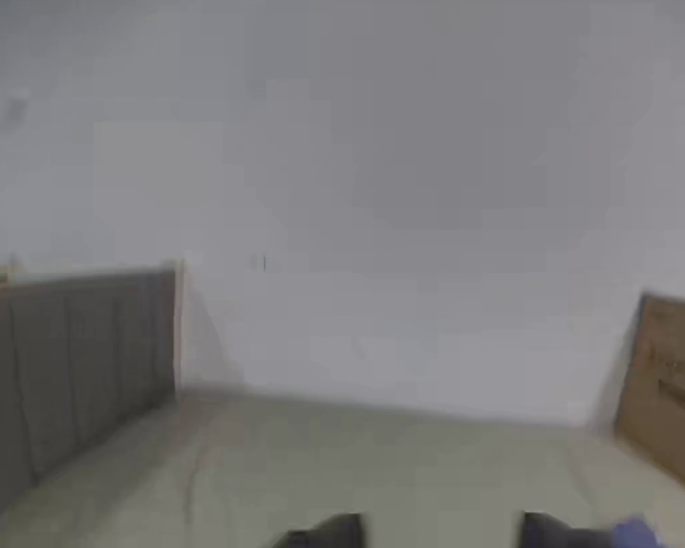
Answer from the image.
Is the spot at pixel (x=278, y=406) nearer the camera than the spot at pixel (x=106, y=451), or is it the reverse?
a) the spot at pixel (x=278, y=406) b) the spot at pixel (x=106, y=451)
b) the spot at pixel (x=106, y=451)
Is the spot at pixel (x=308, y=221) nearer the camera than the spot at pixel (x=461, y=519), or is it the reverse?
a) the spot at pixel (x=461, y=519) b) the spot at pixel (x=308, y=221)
a) the spot at pixel (x=461, y=519)
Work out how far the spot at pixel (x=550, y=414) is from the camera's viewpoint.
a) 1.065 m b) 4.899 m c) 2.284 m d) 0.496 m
a) 1.065 m
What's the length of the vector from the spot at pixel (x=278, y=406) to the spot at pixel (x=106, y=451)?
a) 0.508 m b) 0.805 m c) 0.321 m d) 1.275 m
a) 0.508 m
